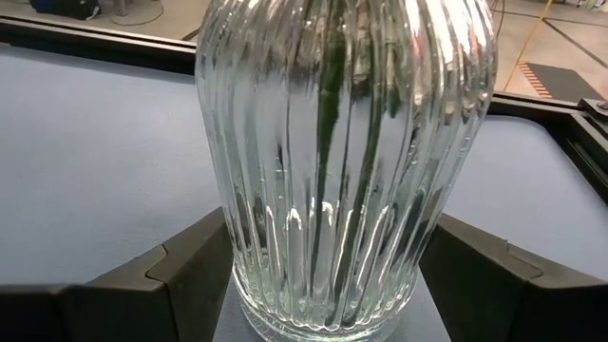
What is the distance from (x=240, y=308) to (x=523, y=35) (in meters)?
4.034

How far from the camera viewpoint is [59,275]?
0.378ft

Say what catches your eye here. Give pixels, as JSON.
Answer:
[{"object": "clear ribbed vase", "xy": [332, 161]}]

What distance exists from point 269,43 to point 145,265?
0.168 feet

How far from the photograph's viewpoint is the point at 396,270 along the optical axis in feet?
0.269

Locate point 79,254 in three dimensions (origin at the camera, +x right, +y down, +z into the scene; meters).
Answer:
(-0.089, 0.035, 0.122)

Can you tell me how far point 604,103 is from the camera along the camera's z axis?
0.213 m

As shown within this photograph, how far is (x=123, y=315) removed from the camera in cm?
4.6

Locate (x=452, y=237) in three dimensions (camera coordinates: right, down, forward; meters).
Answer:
(0.040, 0.018, 0.081)

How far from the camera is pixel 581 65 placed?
265.4cm

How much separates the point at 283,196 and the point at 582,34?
183.81 inches

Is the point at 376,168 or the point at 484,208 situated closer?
the point at 376,168

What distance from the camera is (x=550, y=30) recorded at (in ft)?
10.986

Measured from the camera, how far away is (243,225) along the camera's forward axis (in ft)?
0.257

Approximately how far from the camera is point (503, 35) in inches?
120.93

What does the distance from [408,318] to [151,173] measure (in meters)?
0.137

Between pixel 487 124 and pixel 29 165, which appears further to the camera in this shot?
pixel 487 124

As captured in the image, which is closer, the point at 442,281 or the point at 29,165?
the point at 442,281
